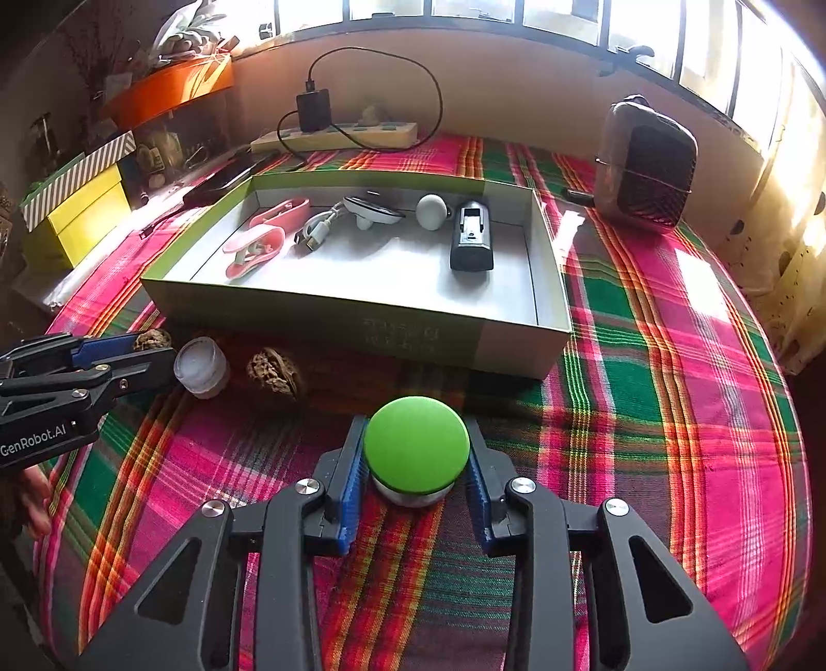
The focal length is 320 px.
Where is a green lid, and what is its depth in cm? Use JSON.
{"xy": [417, 443], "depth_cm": 9.4}
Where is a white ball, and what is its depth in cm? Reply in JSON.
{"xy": [431, 210], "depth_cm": 20.7}
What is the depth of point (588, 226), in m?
0.249
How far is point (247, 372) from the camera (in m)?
0.122
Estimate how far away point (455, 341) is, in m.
0.132
